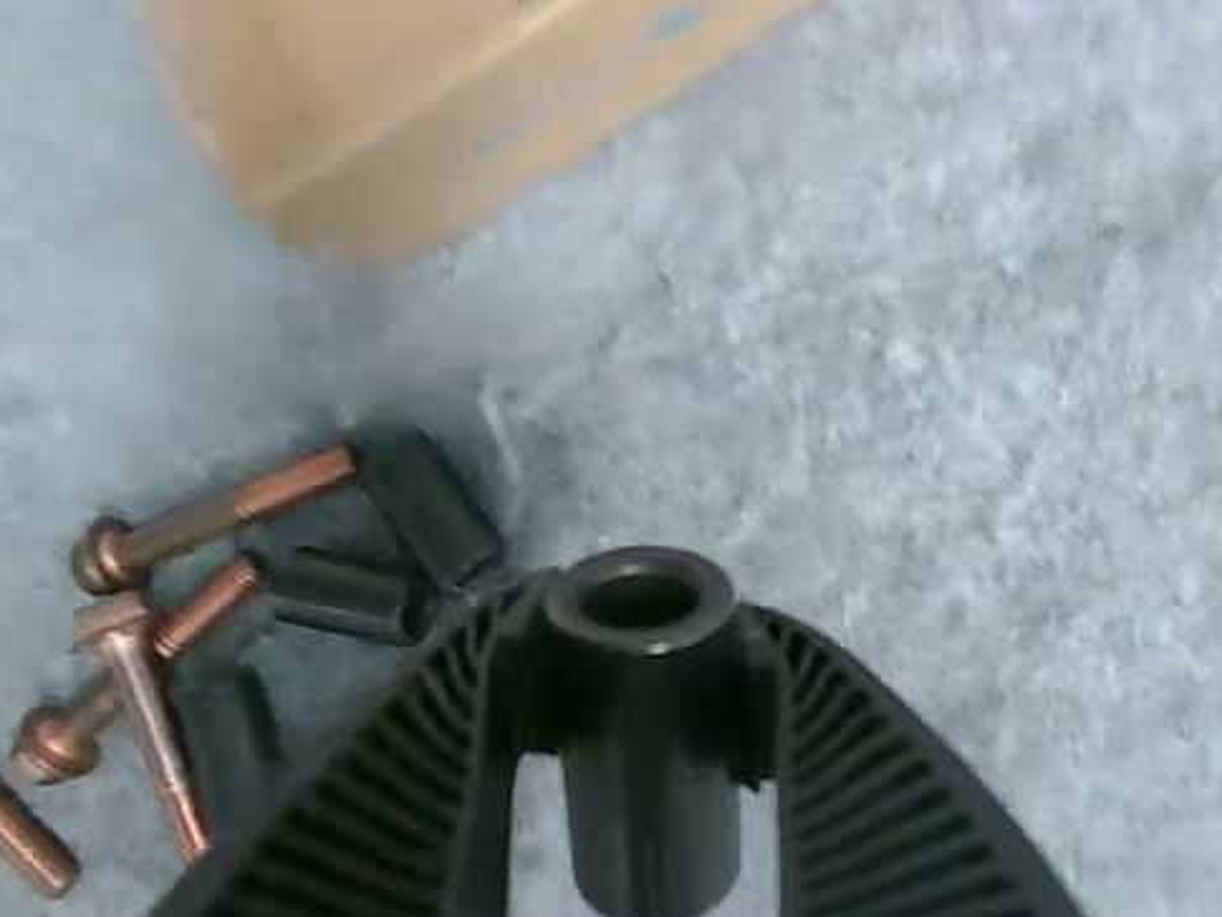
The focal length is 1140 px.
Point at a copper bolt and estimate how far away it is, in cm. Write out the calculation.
Pixel: (114, 554)
Edges: (70, 566), (350, 479)
Span in pixels = √((350 − 70)² + (566 − 479)²) = 293 px
Physical span ≈ 7.2 cm
Depth = focal length × physical span ÷ span in pixels = 1140 × 7.2 ÷ 293 = 28.0 cm
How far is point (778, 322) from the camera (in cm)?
24.1
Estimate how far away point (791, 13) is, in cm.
24.2
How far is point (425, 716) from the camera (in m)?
0.10
